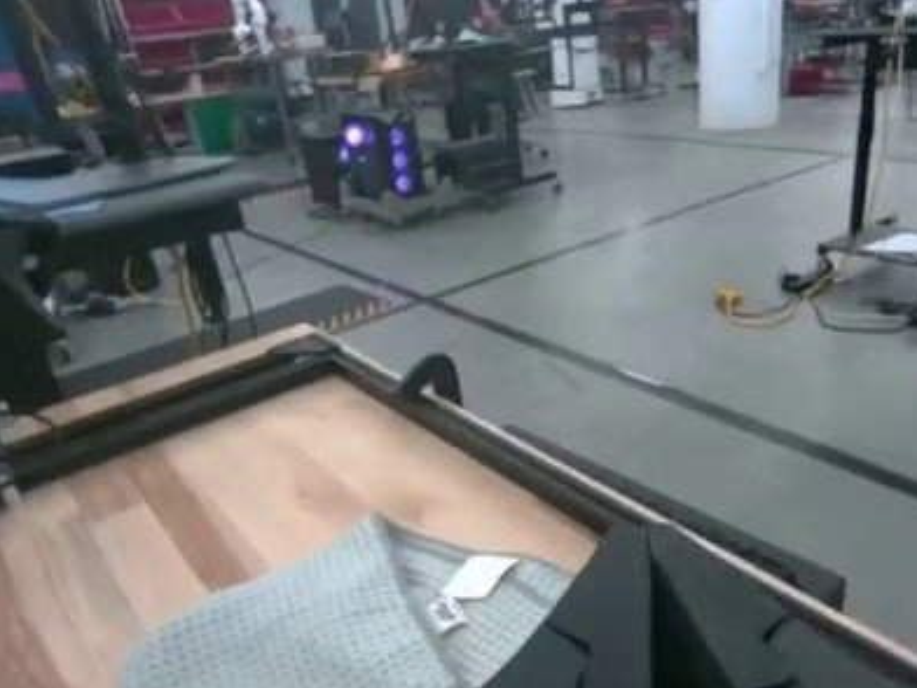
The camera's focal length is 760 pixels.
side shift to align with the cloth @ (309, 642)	left by 15.6 centimeters
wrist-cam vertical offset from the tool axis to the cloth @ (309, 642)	down by 21.8 centimeters
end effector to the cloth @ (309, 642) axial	27.1 centimeters
